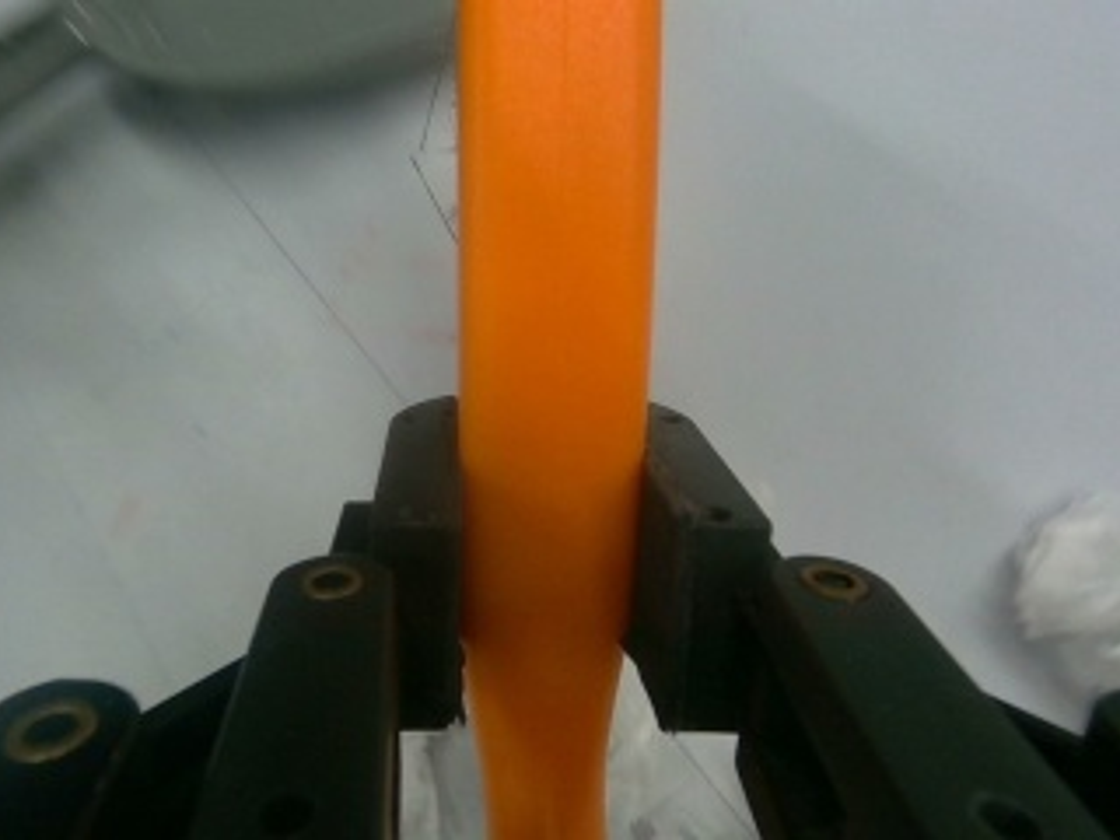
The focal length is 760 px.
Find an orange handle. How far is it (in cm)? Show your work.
Location: (558, 57)
Edge pixels: (463, 420), (642, 420)
Span in pixels = 642 − 463 = 179 px
Actual span ≈ 2.0 cm
Depth = focal length × actual span / span in pixels = 760 × 2.0 / 179 = 8.5 cm
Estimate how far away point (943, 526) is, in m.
0.167
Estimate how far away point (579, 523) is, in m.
0.088
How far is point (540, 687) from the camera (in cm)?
9.3
